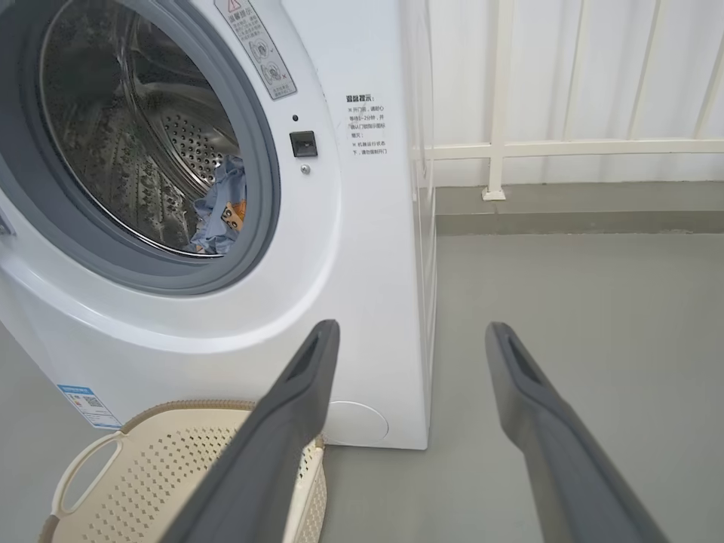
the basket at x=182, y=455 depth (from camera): 21.5 inches
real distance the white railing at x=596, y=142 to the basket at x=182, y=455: 45.5 inches
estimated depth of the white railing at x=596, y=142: 36.9 inches
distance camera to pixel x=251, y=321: 18.0 inches
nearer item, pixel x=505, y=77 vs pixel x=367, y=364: pixel x=367, y=364
